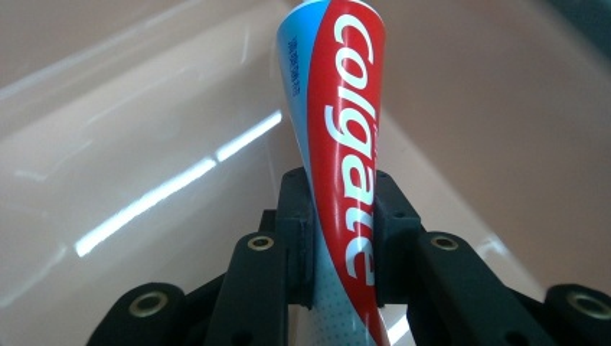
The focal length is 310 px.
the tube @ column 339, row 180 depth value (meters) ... 0.083
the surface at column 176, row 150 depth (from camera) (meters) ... 0.139
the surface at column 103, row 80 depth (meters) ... 0.143
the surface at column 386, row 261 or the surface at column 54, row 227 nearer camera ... surface at column 386, row 261
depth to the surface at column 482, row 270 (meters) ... 0.062
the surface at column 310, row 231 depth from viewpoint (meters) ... 0.080
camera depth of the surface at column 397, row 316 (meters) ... 0.116
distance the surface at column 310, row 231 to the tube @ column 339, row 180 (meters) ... 0.015
